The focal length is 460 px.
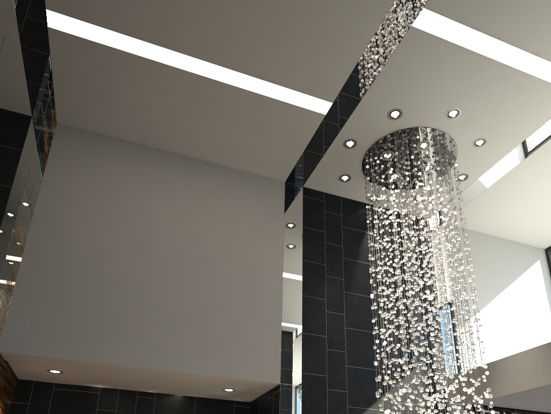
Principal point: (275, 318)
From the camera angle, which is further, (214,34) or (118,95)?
(118,95)

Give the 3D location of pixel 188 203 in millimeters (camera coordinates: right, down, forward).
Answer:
(-1199, -1577, 6363)

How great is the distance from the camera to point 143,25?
15.8 feet

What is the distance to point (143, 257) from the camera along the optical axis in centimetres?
587

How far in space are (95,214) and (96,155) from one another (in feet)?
2.92

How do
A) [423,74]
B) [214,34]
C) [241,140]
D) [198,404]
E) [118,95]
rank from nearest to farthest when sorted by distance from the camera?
[214,34] → [423,74] → [118,95] → [241,140] → [198,404]

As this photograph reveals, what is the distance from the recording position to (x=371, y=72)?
5258 mm

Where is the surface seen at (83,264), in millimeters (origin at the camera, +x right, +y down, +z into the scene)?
(-2309, -644, 5568)

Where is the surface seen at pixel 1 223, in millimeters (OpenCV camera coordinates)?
(-3187, -1107, 5404)

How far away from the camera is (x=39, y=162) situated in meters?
5.82

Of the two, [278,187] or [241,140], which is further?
[278,187]

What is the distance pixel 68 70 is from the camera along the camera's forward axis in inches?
210

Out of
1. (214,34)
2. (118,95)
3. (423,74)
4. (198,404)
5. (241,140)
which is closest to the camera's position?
(214,34)

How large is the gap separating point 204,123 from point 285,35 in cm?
161

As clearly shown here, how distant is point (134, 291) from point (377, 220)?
129 inches

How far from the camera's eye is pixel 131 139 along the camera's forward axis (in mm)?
6334

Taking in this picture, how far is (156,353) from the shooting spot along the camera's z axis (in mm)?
5513

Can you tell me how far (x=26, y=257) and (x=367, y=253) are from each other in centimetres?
468

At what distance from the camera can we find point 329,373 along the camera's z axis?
6.23 meters

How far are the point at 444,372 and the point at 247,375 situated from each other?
2.33 meters

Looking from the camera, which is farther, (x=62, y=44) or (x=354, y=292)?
(x=354, y=292)

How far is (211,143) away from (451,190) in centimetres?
322

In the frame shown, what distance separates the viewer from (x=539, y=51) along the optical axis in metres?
4.96
